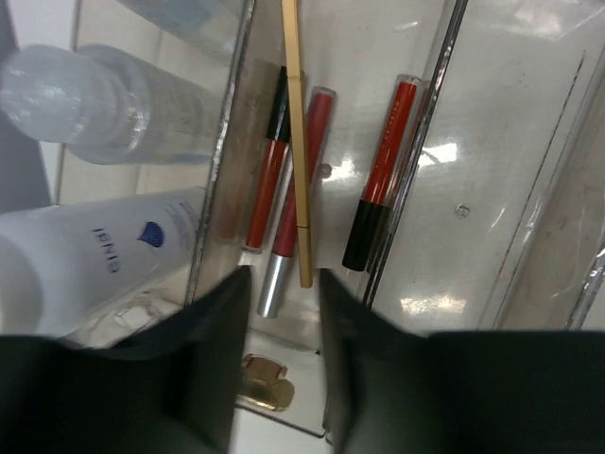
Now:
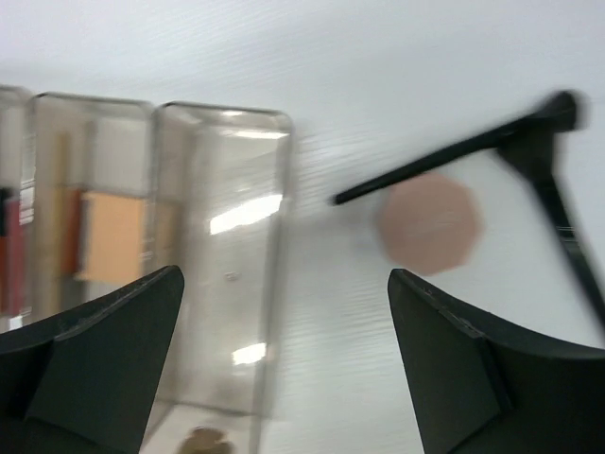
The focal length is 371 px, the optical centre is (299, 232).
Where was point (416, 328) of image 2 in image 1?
on the gripper
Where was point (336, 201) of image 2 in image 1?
out of view
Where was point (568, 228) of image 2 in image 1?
out of view
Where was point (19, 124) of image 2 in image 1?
out of view
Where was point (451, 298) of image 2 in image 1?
on the gripper
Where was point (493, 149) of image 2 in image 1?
out of view
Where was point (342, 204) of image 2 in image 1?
out of view
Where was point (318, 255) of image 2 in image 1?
out of view
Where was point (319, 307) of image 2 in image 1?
out of view
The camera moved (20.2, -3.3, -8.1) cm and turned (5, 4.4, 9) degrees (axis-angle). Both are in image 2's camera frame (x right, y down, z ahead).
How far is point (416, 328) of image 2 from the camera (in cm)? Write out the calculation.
Match in image 1: it moves with the camera, so can't triangulate
Depth by eye ≈ 11.6 cm
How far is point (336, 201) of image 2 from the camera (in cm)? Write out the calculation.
Match in image 1: out of view, so can't triangulate
Depth by eye ≈ 26.4 cm
